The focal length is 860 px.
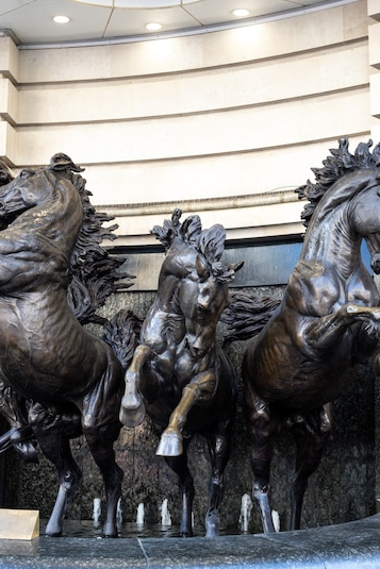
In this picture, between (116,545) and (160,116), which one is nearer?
(116,545)

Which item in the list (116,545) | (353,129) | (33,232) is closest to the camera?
(116,545)

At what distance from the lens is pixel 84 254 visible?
22.4ft

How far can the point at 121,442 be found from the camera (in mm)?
7955

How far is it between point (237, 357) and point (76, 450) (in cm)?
174

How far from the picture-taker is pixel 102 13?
10035 millimetres

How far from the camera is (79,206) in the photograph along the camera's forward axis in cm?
583

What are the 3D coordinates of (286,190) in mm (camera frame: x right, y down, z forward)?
(1071, -1035, 9491)

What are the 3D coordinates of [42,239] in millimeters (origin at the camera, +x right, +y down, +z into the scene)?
(-944, -285, 5482)

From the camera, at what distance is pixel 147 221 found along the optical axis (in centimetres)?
999

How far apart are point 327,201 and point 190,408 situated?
1.76 meters

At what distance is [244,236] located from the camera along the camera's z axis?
9.62 metres

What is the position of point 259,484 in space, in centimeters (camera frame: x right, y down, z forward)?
(50, 145, 618)

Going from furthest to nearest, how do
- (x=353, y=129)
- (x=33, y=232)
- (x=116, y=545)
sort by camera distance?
(x=353, y=129)
(x=33, y=232)
(x=116, y=545)

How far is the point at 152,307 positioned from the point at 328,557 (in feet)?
7.84

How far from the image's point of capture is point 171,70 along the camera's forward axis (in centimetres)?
1041

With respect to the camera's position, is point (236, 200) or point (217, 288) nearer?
point (217, 288)

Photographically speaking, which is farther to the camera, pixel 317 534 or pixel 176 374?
pixel 176 374

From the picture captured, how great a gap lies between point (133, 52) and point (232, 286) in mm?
3699

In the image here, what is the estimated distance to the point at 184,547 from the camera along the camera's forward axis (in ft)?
13.3

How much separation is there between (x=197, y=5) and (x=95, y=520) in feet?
19.0

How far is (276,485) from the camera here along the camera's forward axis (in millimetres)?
7465

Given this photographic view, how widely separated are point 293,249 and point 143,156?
8.62ft
